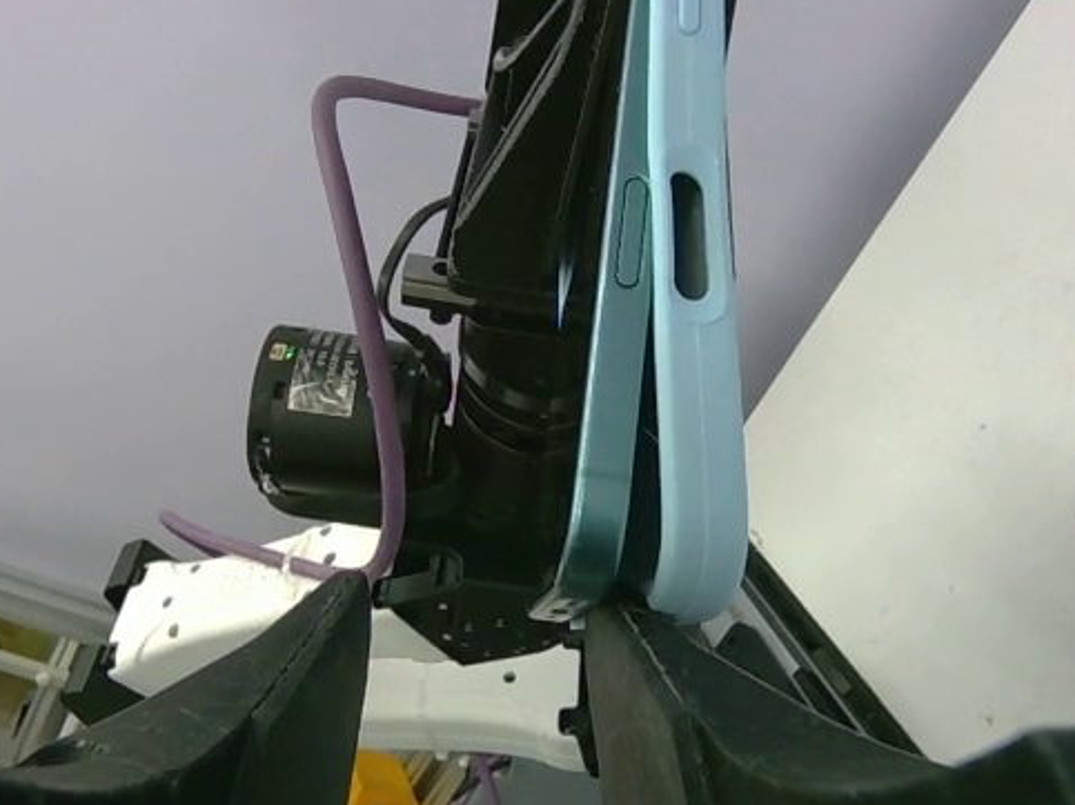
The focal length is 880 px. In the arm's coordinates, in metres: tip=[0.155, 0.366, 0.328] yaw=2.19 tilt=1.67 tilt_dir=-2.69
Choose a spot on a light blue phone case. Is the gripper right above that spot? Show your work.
Light blue phone case: pixel (695, 314)
Spot straight below the gripper: right of the image
Gap right in the image ≈ 0.058 m, after correcting for the viewing angle (in raw pixels, the point is left of the landing spot)
Gap up in the image ≈ 0.009 m
Image right, in the arm's axes = (cos(yaw), sin(yaw)) = (cos(2.19), sin(2.19)) = (-0.580, 0.814)
Image up, in the arm's axes = (-sin(yaw), cos(yaw)) = (-0.814, -0.580)
Move = gap right * image right + gap up * image up = 0.058 * (-0.580, 0.814) + 0.009 * (-0.814, -0.580) = (-0.041, 0.042) m
Target = tip + move = (0.155, 0.366) + (-0.041, 0.042) = (0.114, 0.408) m
Length of the move = sqrt((-0.041)^2 + 0.042^2) = 0.059 m
Lined up (within 0.02 m)? 0.059 >= 0.02, so no
